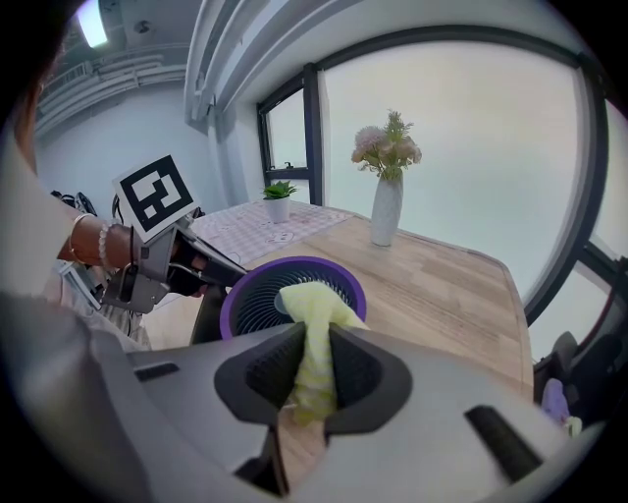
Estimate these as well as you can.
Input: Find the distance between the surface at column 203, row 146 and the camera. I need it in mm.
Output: 1674 millimetres
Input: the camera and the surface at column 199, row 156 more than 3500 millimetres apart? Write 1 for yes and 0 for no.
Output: 0
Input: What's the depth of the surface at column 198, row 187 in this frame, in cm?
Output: 186.1 centimetres
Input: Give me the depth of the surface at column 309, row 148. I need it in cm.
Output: 104.7 centimetres
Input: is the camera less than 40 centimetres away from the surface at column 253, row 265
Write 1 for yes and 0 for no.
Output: 1
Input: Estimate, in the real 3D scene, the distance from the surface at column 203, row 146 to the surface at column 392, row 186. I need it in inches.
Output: 109.8 inches
